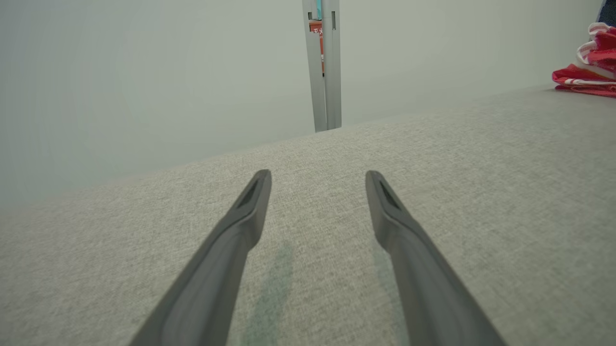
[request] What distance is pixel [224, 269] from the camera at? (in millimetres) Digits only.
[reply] 65
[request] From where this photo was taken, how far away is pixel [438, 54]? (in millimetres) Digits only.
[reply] 601
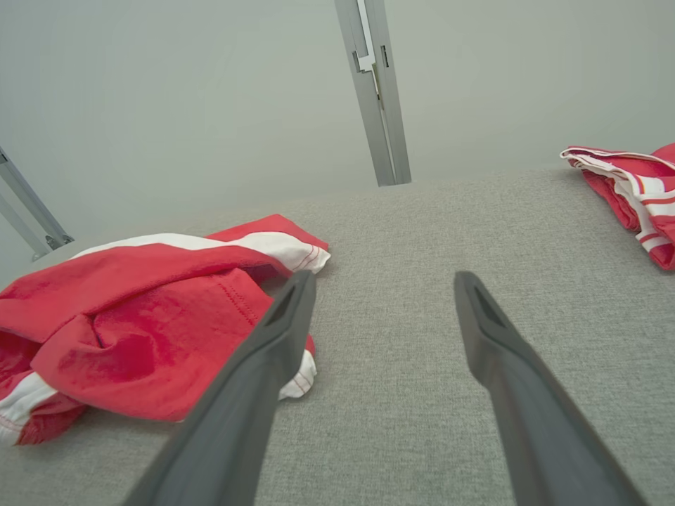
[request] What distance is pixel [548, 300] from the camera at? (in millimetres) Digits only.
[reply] 209
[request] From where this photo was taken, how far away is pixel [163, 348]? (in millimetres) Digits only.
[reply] 234
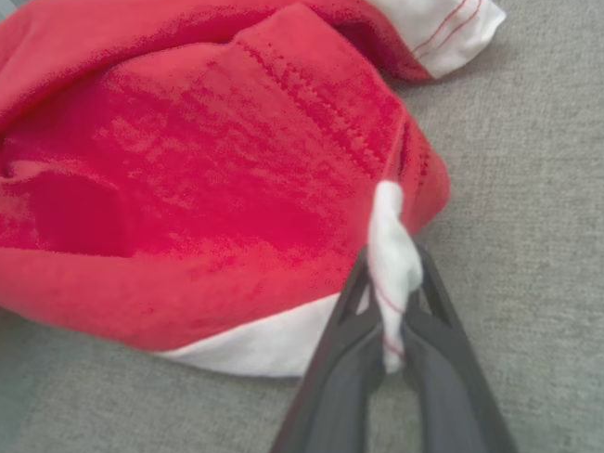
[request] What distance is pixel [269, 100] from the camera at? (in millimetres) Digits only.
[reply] 113
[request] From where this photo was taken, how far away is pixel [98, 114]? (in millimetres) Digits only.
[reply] 132
